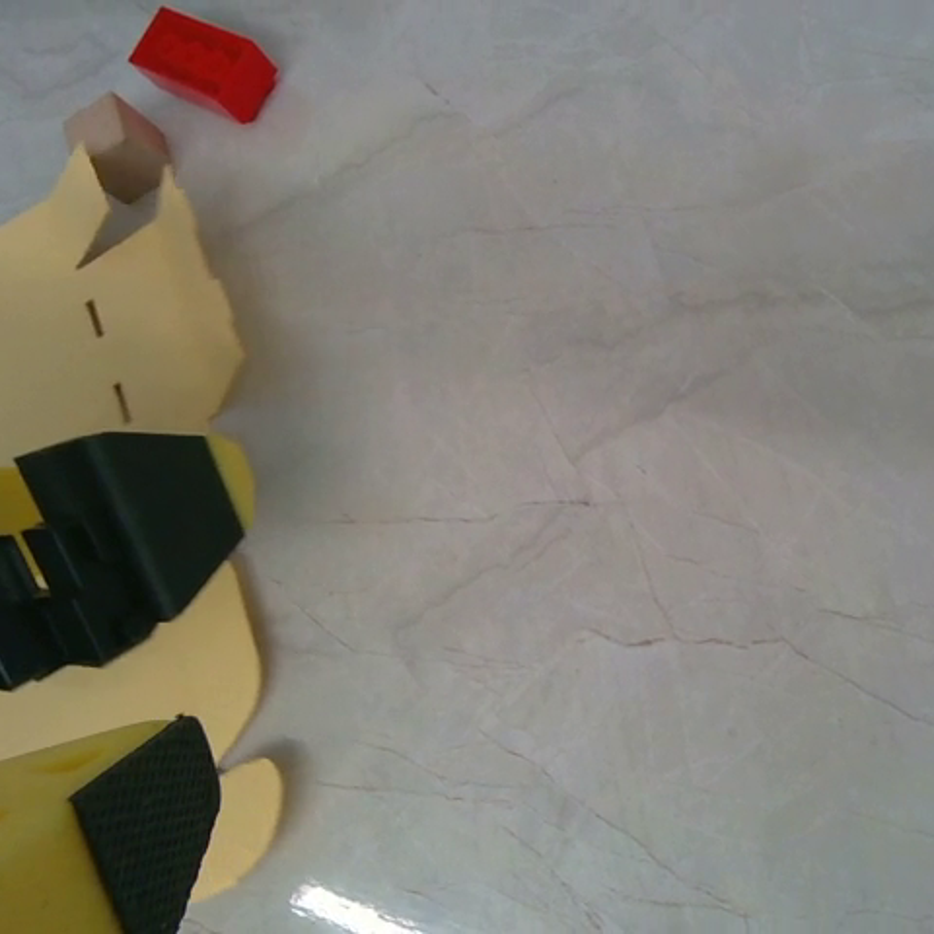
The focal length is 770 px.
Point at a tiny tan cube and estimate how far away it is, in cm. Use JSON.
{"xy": [127, 146], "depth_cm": 34.4}
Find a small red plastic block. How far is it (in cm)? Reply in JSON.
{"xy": [197, 59], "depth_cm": 34.8}
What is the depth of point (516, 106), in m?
0.323
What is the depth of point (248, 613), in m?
0.307
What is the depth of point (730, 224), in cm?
28.7
